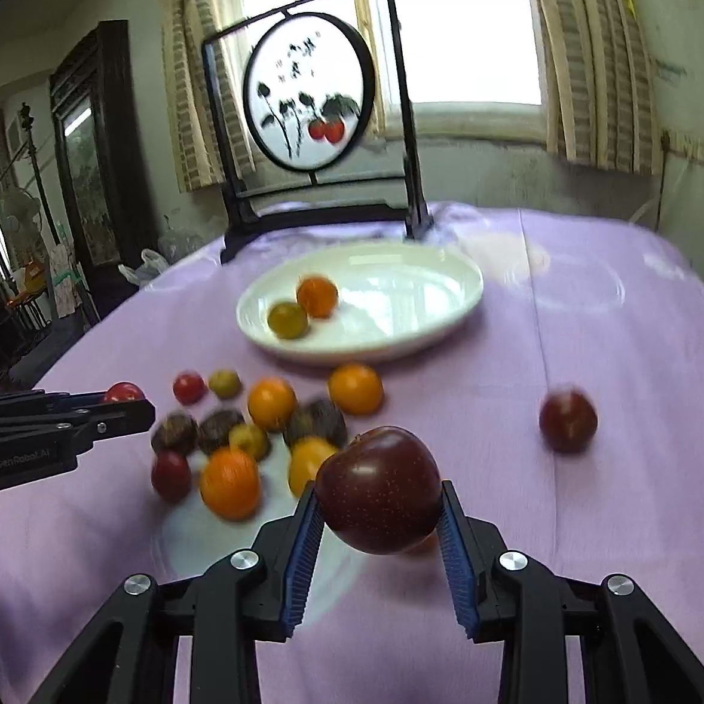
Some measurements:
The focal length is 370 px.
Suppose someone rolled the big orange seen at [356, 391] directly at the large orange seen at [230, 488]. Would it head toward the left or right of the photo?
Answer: left
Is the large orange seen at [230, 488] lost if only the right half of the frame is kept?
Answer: yes
